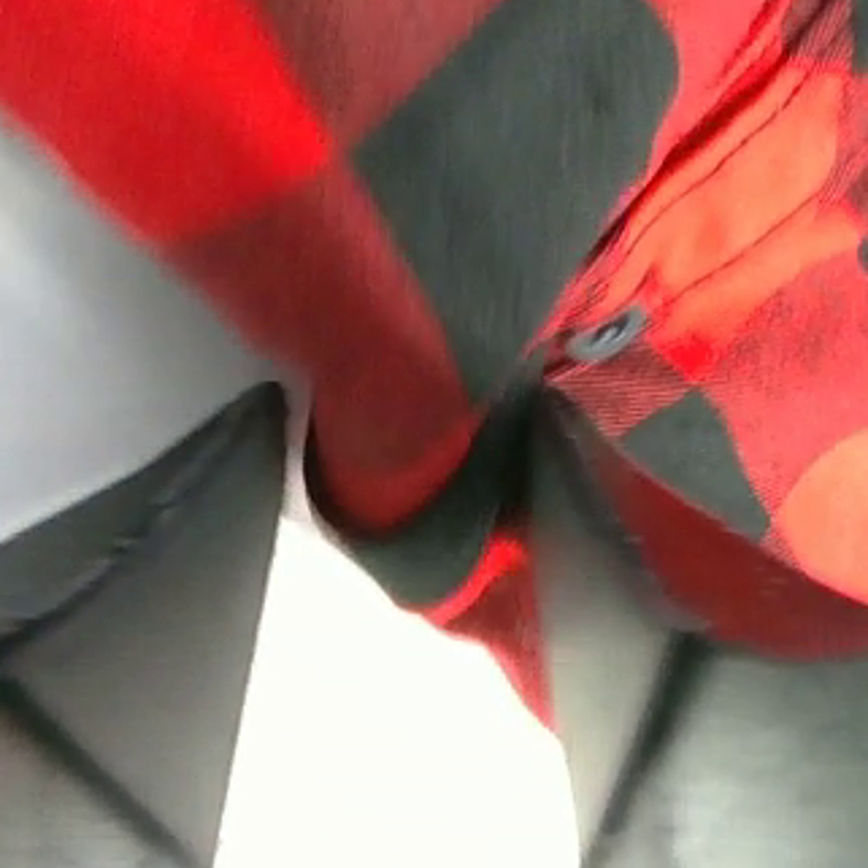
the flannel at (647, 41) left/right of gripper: right
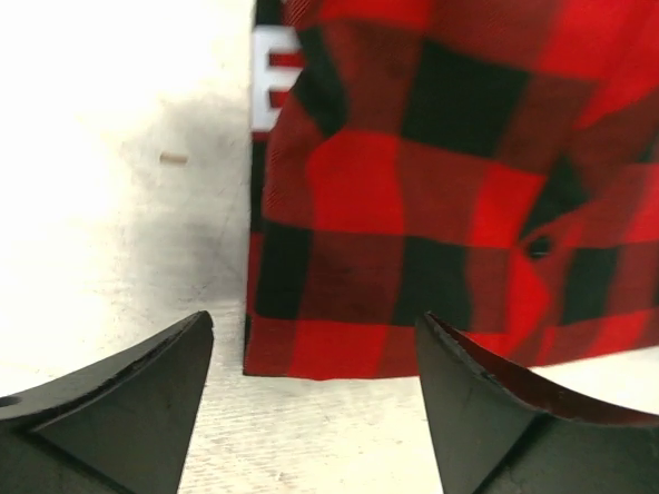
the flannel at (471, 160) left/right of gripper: right
